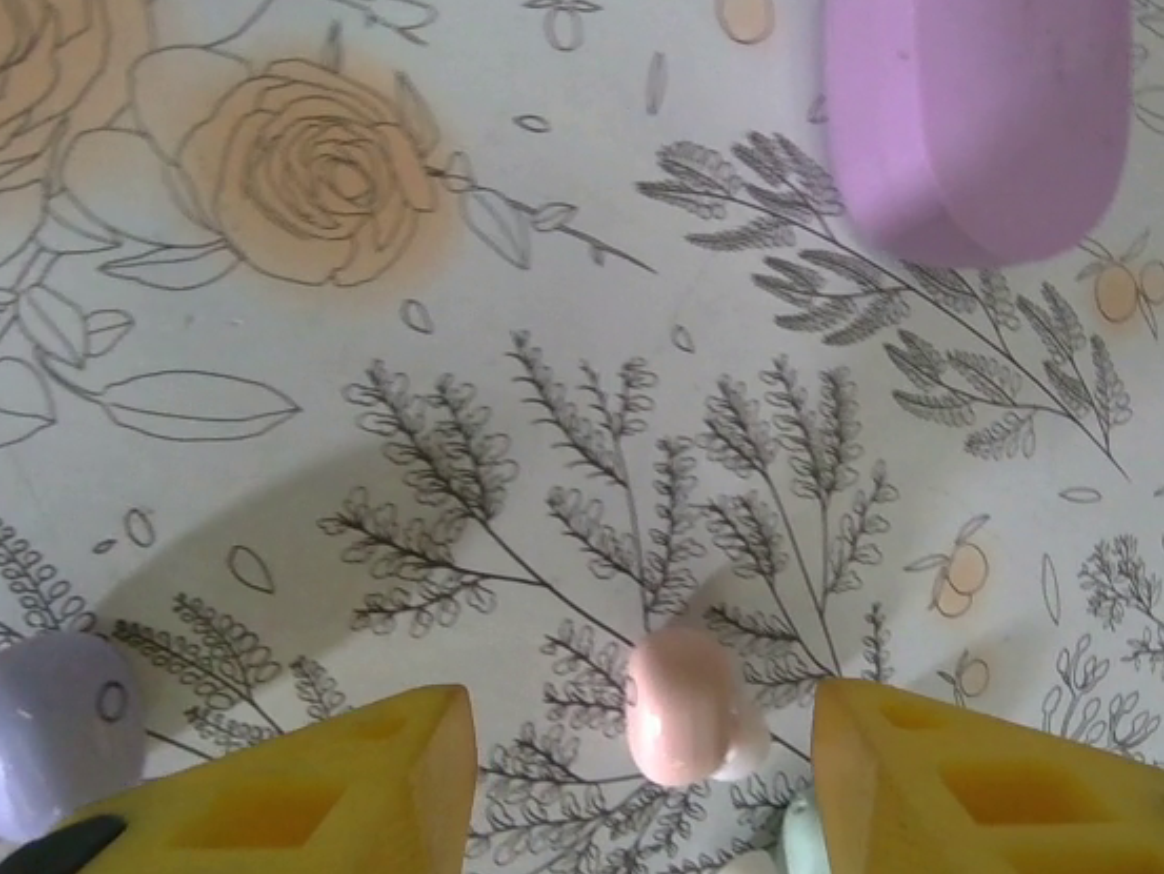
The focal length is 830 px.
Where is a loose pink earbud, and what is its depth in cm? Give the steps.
Location: (678, 702)
Edges: (681, 624), (704, 783)
Size in the image = √((704 − 681)² + (783 − 624)²) = 161 px
Real size ≈ 2.2 cm
Distance = focal length × real size / size in the image = 830 × 2.2 / 161 = 11.3 cm
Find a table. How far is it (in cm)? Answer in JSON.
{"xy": [272, 432], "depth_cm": 9.9}
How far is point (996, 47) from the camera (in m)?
0.10
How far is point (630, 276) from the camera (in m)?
0.12
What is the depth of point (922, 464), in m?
0.14
